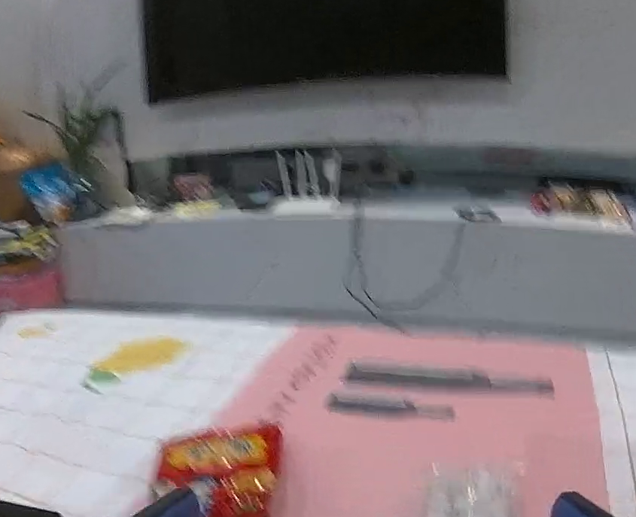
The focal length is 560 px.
Between the point at (602, 503) and the point at (216, 299), the lens is nearest to the point at (602, 503).
The depth of the point at (17, 232) is 1.9 m.
In the real scene, the point at (111, 303) and the point at (216, 299) are separated by 0.5 m, point to point.
From the point at (17, 232) to the point at (120, 239) it is 0.5 m.
The distance from the camera to the point at (61, 475) is 0.4 m.
The camera depth at the point at (622, 126) is 1.5 m.
